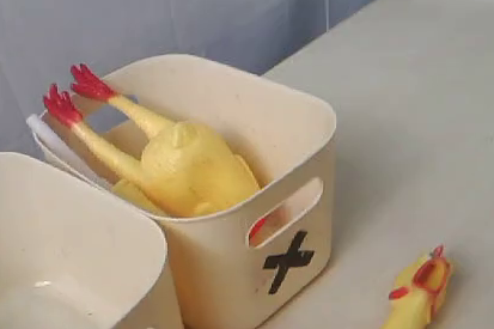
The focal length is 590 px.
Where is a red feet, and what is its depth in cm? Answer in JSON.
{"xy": [90, 86], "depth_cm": 54.4}
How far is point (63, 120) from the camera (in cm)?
52.1
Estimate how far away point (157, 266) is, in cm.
35.7
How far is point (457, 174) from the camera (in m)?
0.577
